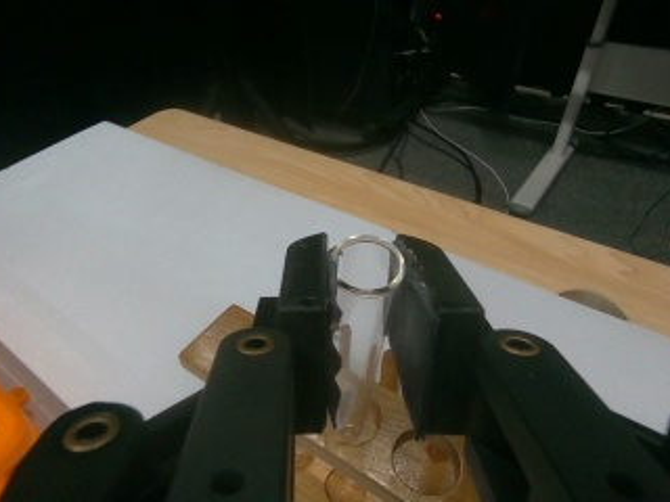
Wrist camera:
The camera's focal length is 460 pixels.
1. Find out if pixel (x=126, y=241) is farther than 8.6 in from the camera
Yes.
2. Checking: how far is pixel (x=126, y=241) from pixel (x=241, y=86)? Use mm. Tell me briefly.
From pixel (x=126, y=241) to pixel (x=241, y=86) it is 1294 mm.
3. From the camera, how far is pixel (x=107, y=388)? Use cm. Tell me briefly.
Pixel (x=107, y=388) lies at roughly 27.4 cm from the camera.
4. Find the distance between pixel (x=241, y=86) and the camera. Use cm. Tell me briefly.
The z-distance from the camera to pixel (x=241, y=86) is 153.7 cm.
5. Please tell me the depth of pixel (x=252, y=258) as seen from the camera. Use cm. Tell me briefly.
From where the picture was taken, pixel (x=252, y=258) is about 35.7 cm away.
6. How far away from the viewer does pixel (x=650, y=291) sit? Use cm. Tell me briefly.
Pixel (x=650, y=291) sits 34.9 cm from the camera.
